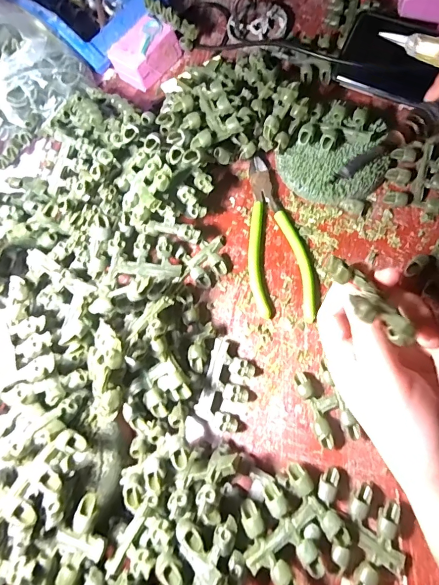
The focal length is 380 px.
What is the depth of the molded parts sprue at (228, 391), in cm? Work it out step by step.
Edges: (237, 345), (211, 431)
Actual size ≈ 7.1 cm
Size in pixels = √((237 − 211)² + (431 − 345)²) = 90 px
Distance from the camera = focal length × actual size ÷ size in pixels = 380 × 7.1 ÷ 90 = 30.0 cm
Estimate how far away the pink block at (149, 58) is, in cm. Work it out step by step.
Edges: (119, 78), (171, 28)
Actual size ≈ 8.2 cm
Size in pixels = √((171 − 119)² + (78 − 28)²) = 72 px
Distance from the camera = focal length × actual size ÷ size in pixels = 380 × 8.2 ÷ 72 = 43.3 cm
